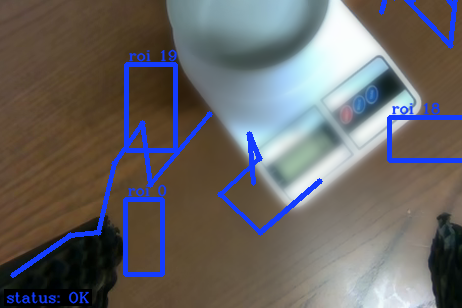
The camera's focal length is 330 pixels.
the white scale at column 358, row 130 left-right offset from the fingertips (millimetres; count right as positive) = +70
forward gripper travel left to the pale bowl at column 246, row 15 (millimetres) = 223
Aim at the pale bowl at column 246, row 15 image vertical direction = up
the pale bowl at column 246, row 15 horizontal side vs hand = left
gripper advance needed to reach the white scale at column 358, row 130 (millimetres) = 186
